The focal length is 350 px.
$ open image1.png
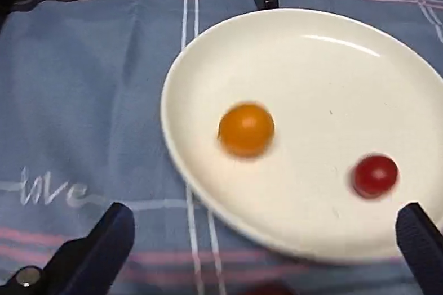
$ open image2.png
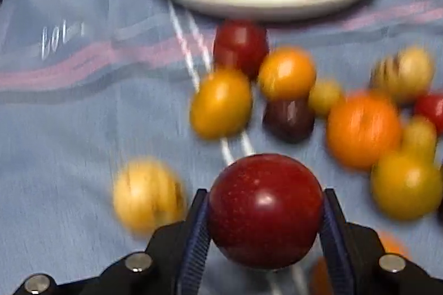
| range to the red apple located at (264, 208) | 3.7 inches |
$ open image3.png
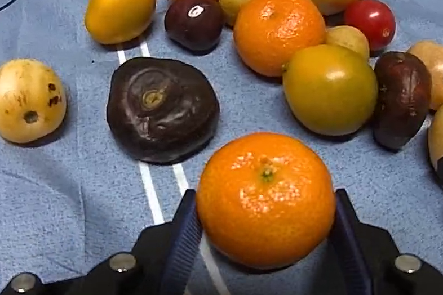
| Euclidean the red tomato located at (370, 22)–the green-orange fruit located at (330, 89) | 2.7 inches |
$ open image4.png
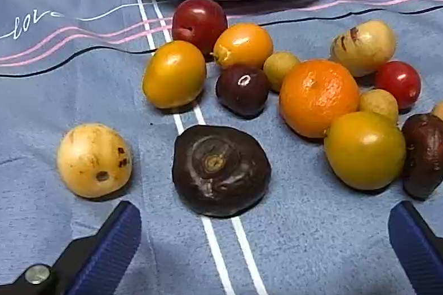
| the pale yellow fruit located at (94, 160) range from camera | 5.8 inches |
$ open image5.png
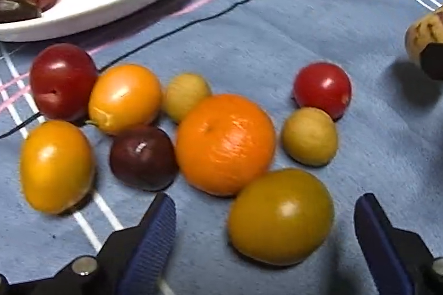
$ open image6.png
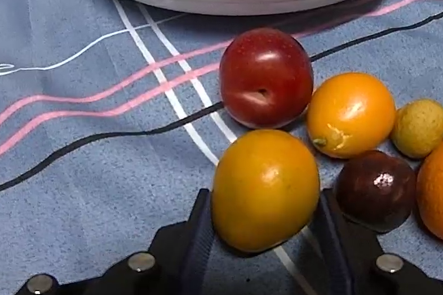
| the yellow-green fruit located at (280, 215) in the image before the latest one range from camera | 4.7 inches |
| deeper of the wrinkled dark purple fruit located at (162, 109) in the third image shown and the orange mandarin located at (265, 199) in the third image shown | the wrinkled dark purple fruit |
